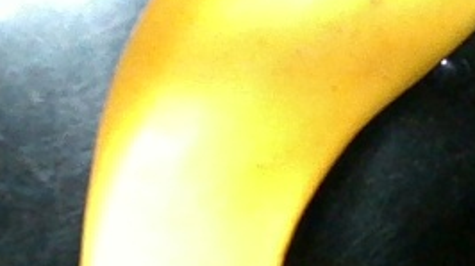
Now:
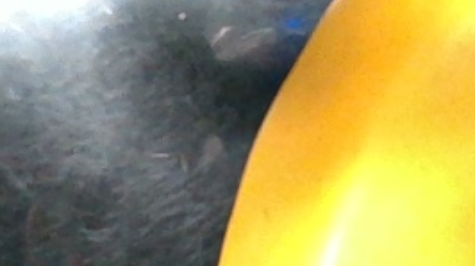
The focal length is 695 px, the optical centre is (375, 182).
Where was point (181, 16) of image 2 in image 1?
hidden
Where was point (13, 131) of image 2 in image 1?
[37, 129]
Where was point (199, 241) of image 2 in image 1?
hidden
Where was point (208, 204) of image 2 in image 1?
hidden
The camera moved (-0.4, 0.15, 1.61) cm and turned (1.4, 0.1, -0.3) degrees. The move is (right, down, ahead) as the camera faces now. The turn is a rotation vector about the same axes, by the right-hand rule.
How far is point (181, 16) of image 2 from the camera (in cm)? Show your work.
Match in image 1: hidden, so can't triangulate
Depth by eye ≈ 11.4 cm
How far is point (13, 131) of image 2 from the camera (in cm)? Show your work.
Match in image 1: (37, 129)
Lens distortion: small
Corrected for the turn = (37, 129) rotated by (-1.4, -0.1, 0.3) degrees = (36, 144)
Shift in x = 36 - 13 = 23 px
Pixels from centre = 36 - 375 = -339 px
Depth = (focal length * move right - pixels from centre * move ahead) / shift = (695 * (-0.4) - (-339) * 1.61) / 23 = (-278 - (-545.79)) / 23 = 267.79 / 23 = 11.6 cm
